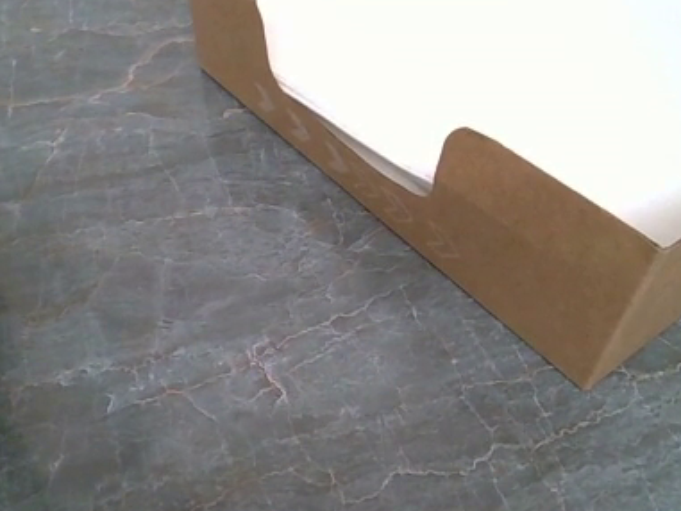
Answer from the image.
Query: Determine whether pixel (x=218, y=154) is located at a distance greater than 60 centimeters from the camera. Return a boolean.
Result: false
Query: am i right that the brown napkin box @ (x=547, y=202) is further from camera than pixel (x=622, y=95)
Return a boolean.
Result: false
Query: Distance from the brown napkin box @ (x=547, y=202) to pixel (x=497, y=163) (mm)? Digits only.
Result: 15
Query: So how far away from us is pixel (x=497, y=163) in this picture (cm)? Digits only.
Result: 17.5
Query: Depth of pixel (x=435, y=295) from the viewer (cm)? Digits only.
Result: 21.9
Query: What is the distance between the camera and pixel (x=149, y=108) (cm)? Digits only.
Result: 28.3
